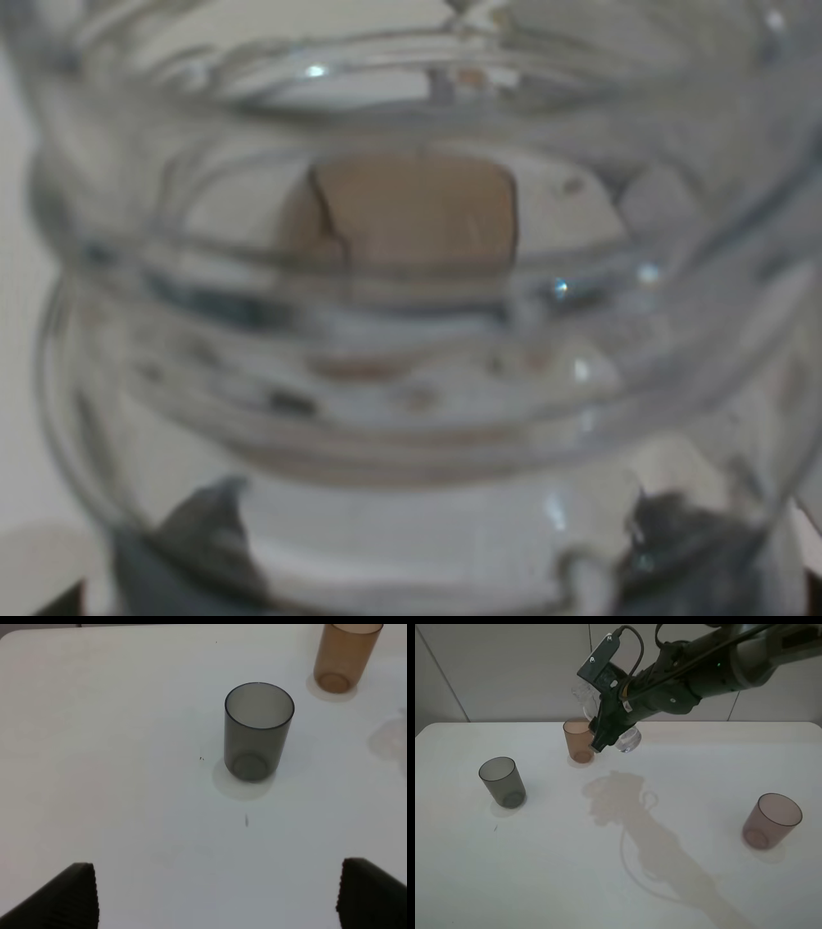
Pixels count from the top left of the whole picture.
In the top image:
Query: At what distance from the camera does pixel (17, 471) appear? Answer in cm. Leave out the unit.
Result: 24.1
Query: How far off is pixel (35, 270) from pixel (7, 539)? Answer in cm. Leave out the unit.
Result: 8.3
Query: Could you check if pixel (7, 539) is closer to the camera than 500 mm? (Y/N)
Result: Y
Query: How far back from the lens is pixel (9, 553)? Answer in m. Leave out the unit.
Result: 0.233
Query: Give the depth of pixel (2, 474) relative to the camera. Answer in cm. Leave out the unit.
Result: 24.1
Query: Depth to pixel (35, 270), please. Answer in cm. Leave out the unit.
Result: 25.5
